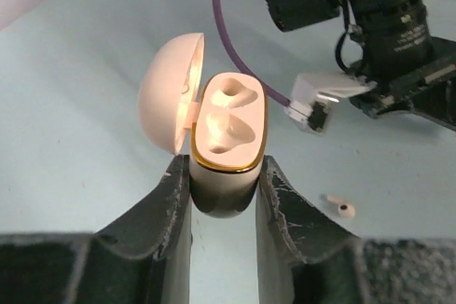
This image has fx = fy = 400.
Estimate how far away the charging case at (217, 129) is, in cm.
12.0
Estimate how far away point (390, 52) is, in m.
0.339
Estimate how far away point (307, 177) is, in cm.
41.1
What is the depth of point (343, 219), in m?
0.386
